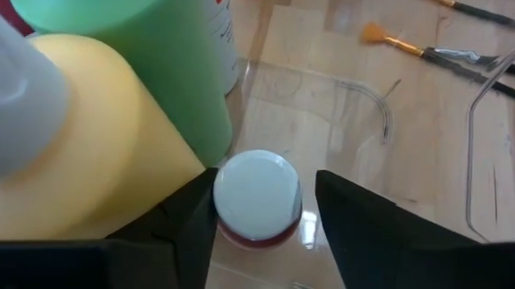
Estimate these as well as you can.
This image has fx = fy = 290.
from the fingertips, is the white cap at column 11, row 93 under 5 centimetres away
No
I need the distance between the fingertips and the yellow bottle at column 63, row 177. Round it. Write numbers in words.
Seven centimetres
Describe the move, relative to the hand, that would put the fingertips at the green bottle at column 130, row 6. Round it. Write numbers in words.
Four centimetres to the left, six centimetres up and two centimetres back
